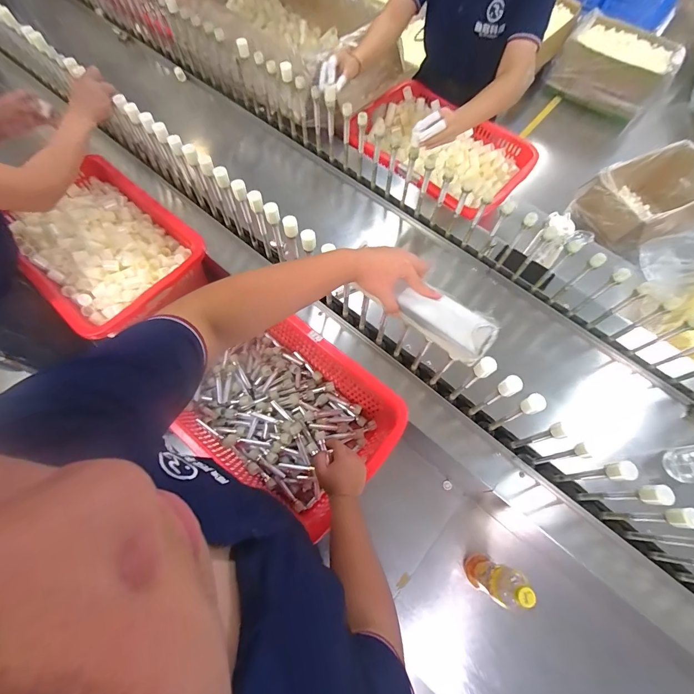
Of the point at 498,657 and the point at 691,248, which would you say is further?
the point at 691,248

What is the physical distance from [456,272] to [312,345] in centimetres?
42.5

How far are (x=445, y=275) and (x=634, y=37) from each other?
2.20 metres

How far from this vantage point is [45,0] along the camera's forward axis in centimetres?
121.5

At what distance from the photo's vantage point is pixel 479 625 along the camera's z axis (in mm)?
761

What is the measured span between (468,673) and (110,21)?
6.690ft

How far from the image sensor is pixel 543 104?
2.12m

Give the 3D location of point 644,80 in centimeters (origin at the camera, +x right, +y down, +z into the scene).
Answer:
(155.7, -139.7, 185.5)

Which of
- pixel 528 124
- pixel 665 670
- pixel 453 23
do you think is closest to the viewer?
pixel 665 670

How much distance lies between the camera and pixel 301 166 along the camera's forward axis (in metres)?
1.03

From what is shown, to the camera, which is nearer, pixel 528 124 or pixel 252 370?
pixel 252 370

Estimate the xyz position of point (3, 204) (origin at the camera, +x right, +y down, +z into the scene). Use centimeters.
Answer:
(-62.2, -25.8, 64.1)

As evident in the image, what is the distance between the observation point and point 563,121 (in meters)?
2.18

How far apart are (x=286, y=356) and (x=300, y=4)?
1099mm

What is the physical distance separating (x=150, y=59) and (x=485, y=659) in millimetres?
1844

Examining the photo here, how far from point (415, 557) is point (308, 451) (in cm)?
32.4

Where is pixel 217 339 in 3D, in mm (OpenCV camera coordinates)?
(-176, -10, 482)

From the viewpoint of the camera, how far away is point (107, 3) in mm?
1183

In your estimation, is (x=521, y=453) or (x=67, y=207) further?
(x=67, y=207)

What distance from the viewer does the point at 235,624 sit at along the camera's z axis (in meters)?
0.23

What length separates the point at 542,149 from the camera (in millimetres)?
2318

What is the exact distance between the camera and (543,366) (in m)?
0.88

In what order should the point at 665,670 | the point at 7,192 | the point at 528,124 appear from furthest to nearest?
the point at 528,124 > the point at 665,670 > the point at 7,192
